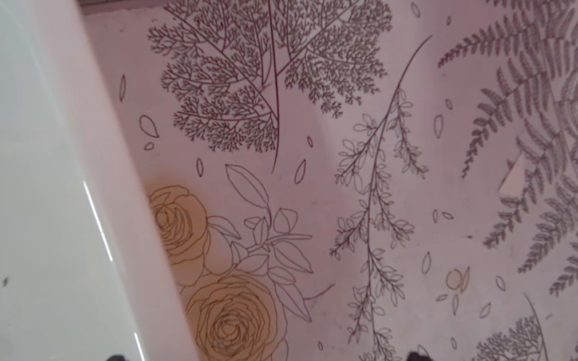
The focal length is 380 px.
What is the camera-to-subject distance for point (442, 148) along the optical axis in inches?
6.29

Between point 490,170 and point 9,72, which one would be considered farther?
point 490,170

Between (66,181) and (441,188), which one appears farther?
(441,188)

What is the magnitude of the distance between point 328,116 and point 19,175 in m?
0.111

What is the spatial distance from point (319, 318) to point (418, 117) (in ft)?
0.276

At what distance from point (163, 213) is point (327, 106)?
0.072 metres

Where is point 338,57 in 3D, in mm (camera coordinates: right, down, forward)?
(19, -46, 149)

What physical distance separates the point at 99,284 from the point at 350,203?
0.312 ft

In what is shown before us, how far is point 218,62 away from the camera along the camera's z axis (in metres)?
0.139

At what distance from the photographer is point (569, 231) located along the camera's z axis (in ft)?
0.570

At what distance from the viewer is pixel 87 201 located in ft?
0.428

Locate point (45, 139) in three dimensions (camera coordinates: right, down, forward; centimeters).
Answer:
(-8.3, -1.3, 12.6)

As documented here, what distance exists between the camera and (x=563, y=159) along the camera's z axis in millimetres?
171

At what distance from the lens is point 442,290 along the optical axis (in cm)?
16.3

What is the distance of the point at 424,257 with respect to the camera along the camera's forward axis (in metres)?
0.161

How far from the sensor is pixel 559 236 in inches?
6.81

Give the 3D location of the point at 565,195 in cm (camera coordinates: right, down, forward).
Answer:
(12.0, 0.6, 17.2)

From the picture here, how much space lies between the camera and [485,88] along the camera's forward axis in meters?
0.162

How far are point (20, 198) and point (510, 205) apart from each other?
0.617ft

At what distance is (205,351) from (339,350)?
0.168 ft

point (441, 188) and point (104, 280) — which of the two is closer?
point (104, 280)
